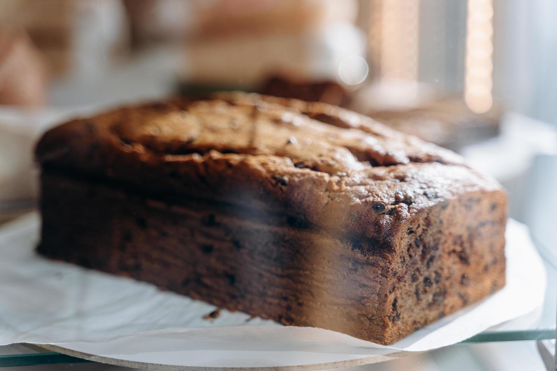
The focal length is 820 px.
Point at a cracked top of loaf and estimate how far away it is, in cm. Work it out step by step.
Location: (266, 159)
Opposite edges: (46, 136), (497, 186)
Apparent size = √((497 - 46)² + (186 - 136)²) = 454 px
Real size ≈ 23.5 cm
Distance = focal length · real size / apparent size = 820 · 23.5 / 454 = 42.4 cm
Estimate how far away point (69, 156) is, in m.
0.47
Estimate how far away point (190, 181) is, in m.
0.43
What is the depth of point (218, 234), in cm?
42.8
